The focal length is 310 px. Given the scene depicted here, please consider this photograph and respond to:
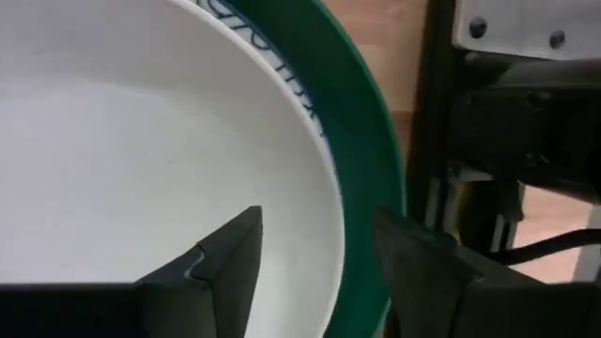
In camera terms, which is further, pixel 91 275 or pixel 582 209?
pixel 582 209

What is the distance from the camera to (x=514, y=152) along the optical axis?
0.372ft

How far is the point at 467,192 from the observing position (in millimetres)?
175

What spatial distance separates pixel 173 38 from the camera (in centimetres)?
10.6

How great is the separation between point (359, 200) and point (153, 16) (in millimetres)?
109

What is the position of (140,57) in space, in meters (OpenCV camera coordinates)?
(-0.056, -0.039, 0.108)

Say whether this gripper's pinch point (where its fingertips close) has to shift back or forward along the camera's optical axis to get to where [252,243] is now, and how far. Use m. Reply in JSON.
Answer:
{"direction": "back", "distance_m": 0.023}

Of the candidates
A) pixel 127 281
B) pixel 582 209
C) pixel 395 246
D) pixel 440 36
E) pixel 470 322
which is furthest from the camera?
pixel 582 209

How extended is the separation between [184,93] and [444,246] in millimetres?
102

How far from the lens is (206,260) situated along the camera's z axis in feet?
0.22

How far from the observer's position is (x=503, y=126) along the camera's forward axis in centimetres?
11.5

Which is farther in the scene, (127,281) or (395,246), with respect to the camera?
(127,281)

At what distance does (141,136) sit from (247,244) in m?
0.07

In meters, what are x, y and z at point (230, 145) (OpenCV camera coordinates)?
(-0.028, -0.009, 0.127)

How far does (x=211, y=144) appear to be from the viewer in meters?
0.13

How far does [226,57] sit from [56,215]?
0.290ft

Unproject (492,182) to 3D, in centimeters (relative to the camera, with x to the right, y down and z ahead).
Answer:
(11.2, 0.9, 17.6)

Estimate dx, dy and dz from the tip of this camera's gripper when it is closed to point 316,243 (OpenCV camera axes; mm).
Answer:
(-2, 16, 28)

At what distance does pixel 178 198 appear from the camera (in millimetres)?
127

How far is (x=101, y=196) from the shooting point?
11.9cm

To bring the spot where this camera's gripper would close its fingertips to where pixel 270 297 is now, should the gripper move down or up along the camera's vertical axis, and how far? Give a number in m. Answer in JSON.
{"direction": "down", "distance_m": 0.042}

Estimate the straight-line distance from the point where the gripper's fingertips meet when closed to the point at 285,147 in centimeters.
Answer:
3.5

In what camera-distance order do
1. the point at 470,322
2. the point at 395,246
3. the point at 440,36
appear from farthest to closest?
the point at 440,36
the point at 395,246
the point at 470,322

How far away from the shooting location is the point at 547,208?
7.94 inches

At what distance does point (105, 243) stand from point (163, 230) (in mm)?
23

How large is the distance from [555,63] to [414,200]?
0.09m
